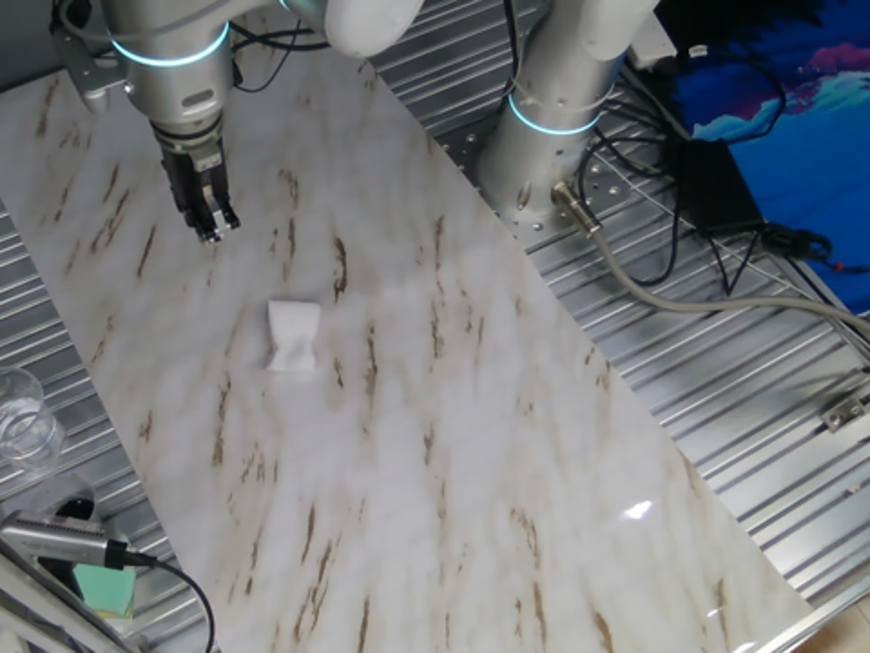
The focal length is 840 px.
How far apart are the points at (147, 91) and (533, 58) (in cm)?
51.3
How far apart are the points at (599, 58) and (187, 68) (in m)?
0.517
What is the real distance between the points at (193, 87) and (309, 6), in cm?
13.2
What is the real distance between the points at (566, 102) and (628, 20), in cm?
13.1
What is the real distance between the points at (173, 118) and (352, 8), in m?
0.207
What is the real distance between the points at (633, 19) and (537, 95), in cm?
15.0
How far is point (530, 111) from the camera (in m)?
1.070
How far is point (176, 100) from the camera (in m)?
0.721
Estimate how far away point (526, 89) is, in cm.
105.1
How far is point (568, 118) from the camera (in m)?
1.058
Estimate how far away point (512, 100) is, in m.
1.094
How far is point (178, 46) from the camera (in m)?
0.668
